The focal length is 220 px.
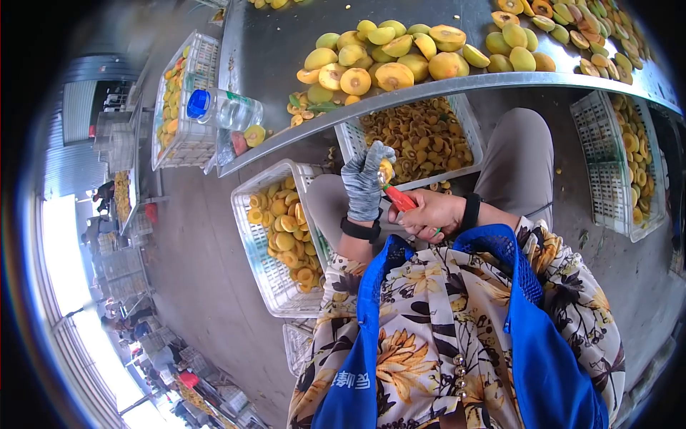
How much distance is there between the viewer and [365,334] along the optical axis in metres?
0.189

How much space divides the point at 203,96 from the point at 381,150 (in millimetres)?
388

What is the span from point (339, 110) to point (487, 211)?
308 millimetres

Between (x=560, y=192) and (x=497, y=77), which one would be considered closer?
(x=497, y=77)

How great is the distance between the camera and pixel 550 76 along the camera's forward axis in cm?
22.2

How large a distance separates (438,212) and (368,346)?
0.195m

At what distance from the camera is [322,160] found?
2.886 feet

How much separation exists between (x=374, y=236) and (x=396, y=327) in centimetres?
17.6

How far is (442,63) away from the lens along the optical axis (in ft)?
0.939

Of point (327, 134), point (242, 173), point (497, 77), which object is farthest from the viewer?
point (242, 173)

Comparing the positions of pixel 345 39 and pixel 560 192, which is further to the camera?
pixel 560 192

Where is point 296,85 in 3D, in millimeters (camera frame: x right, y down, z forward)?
(-178, -359, 480)

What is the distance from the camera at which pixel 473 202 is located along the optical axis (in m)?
0.285

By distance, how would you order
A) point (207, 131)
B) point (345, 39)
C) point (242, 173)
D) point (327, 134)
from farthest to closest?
point (242, 173) > point (327, 134) > point (207, 131) > point (345, 39)

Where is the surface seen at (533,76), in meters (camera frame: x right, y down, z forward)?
(0.305, -0.260, 0.235)

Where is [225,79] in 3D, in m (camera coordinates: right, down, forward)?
(-0.457, -0.468, 0.502)

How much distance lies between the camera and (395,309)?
0.269 m

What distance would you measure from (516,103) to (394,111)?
0.476 metres

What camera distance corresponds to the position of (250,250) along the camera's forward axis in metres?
0.762

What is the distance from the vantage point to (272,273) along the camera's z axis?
0.830 metres

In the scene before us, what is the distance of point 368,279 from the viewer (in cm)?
25.9

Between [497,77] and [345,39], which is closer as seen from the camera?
[497,77]

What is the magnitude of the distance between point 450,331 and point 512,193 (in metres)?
0.283
